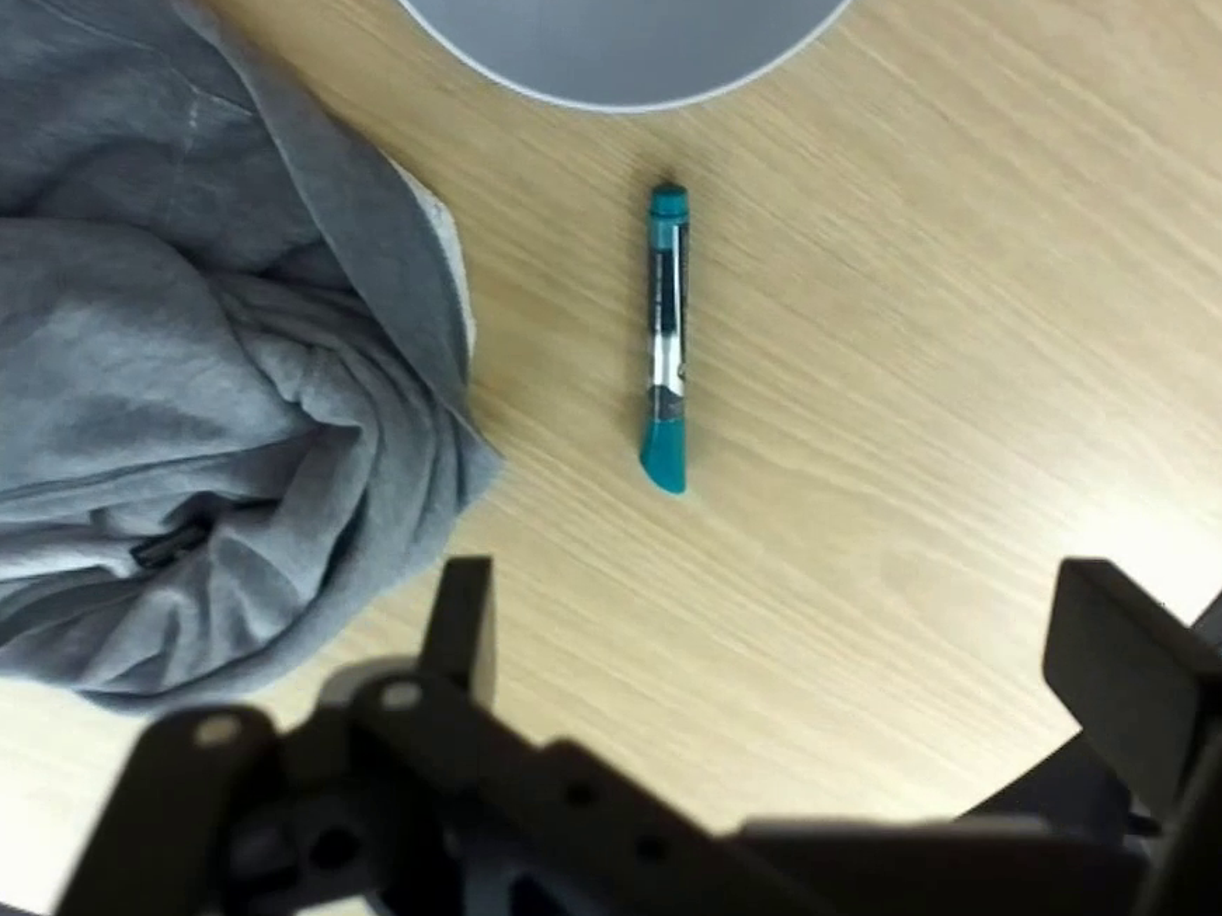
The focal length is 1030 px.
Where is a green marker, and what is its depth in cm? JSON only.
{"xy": [665, 337], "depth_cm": 41.6}
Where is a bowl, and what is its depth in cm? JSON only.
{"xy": [630, 34], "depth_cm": 33.5}
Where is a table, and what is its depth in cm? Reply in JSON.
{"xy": [932, 393], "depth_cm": 44.3}
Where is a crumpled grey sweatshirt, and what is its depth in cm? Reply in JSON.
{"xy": [63, 349], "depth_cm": 34.4}
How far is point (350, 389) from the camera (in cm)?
36.5
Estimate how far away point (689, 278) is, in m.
0.417
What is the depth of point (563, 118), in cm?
38.5
